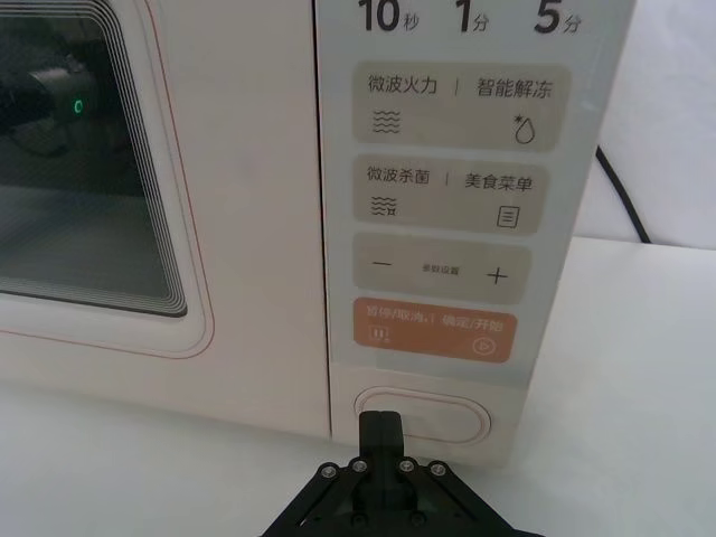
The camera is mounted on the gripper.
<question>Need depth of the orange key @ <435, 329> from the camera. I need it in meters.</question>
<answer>In this image, the depth of the orange key @ <435, 329> is roughly 0.163 meters.</answer>
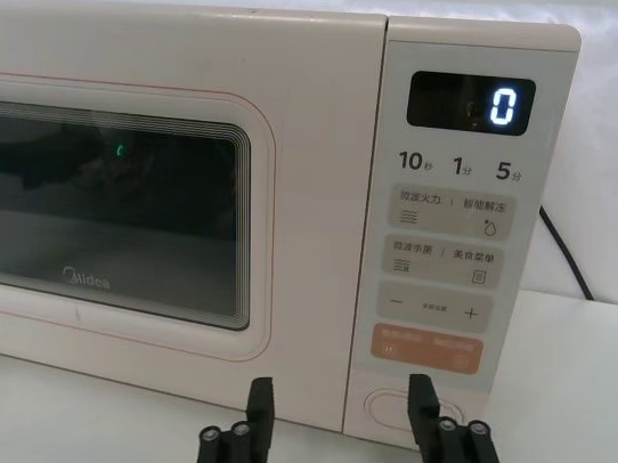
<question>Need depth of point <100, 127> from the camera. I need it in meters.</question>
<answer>In this image, the depth of point <100, 127> is roughly 0.254 meters.</answer>
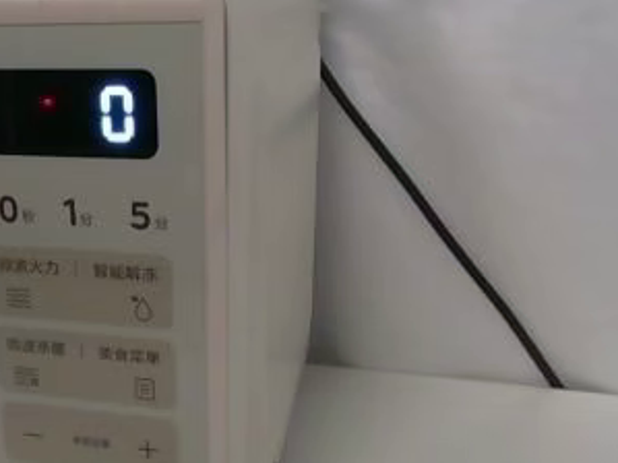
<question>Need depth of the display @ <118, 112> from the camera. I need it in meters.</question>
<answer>In this image, the depth of the display @ <118, 112> is roughly 0.215 meters.</answer>
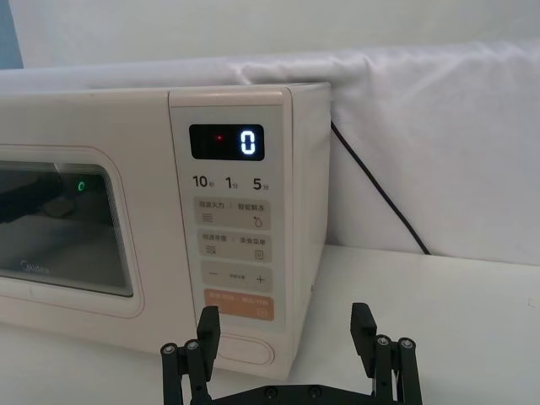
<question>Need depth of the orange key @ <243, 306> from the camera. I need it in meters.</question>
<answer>In this image, the depth of the orange key @ <243, 306> is roughly 0.267 meters.</answer>
